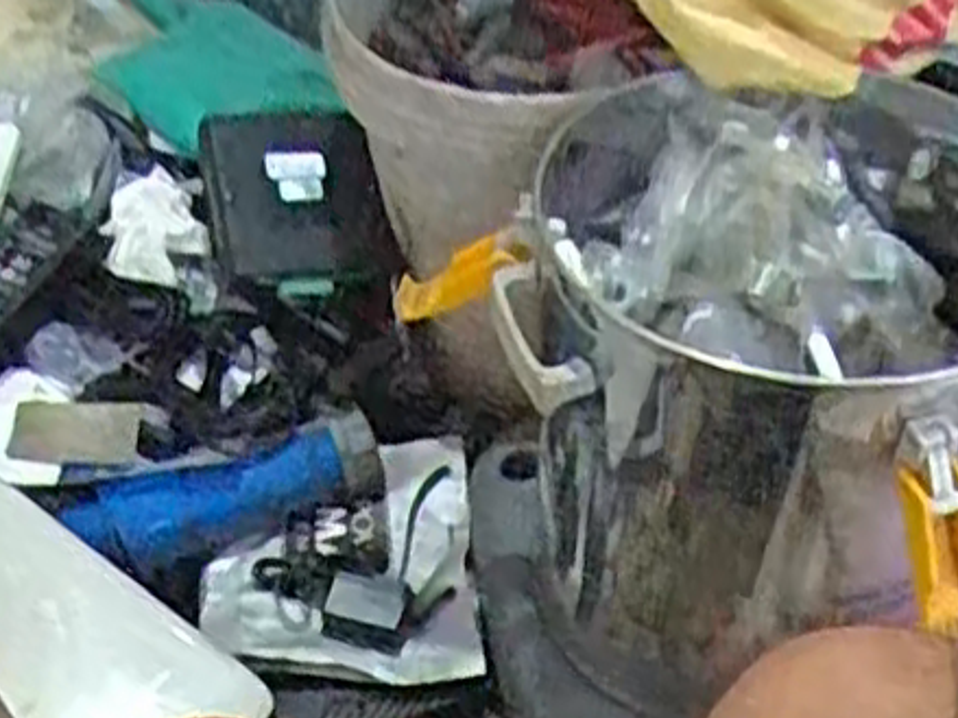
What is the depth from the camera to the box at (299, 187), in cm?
104.2
